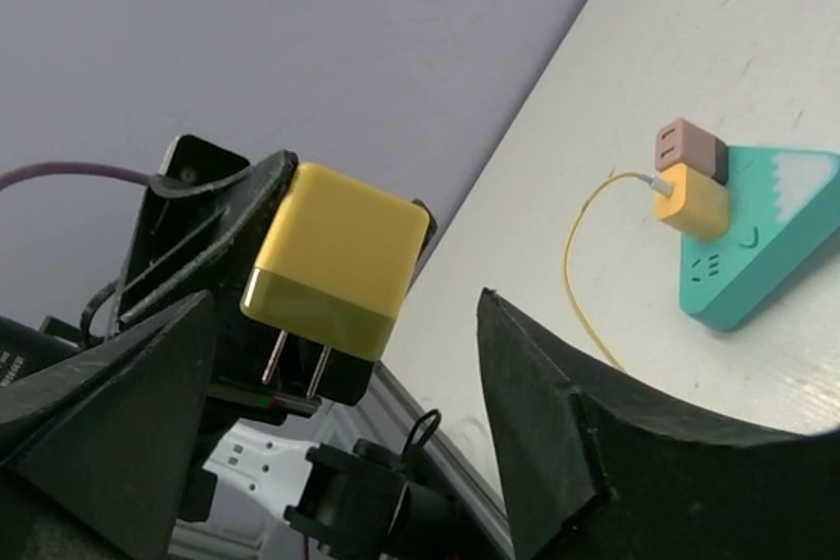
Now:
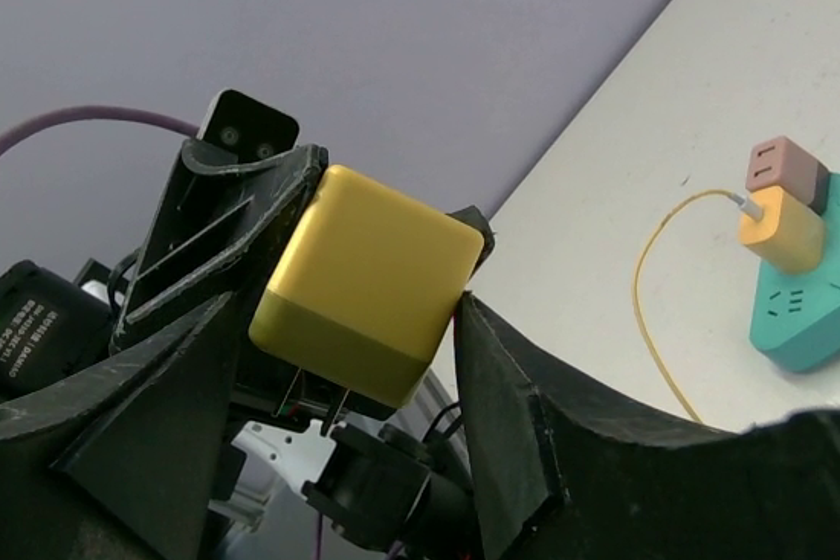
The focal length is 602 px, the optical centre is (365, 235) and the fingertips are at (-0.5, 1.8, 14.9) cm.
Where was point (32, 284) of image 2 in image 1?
out of view
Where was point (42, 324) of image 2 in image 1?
[9, 370]
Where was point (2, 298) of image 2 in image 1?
out of view
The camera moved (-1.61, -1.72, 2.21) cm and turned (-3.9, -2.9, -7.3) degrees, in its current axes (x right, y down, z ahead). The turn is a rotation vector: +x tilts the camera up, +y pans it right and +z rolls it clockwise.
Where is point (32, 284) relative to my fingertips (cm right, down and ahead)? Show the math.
Same point in image 1: out of view, so can't triangulate
Depth ≈ 25.1 cm
Right of the camera = (x − centre x) × depth / focal length = (32 − 365) × 25.1 / 602 = -13.9 cm
Down from the camera = (y − centre y) × depth / focal length = (284 − 235) × 25.1 / 602 = 2.0 cm
From the fingertips = (right, down, depth) − fingertips = (-13.9, 2.0, 25.1) − (-0.5, 1.8, 14.9) = (-13.4, 0.2, 10.2) cm
Between the fingers? no
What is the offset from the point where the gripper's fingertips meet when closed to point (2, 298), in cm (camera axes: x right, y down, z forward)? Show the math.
Same point in image 1: out of view, so can't triangulate
Depth ≈ 24.1 cm
Right of the camera ≈ -14.7 cm
Down from the camera ≈ 2.6 cm
From the fingertips = (right, down, depth) − fingertips = (-14.7, 2.6, 24.1) − (-0.5, 1.8, 14.9) = (-14.2, 0.8, 9.2) cm
Between the fingers? no
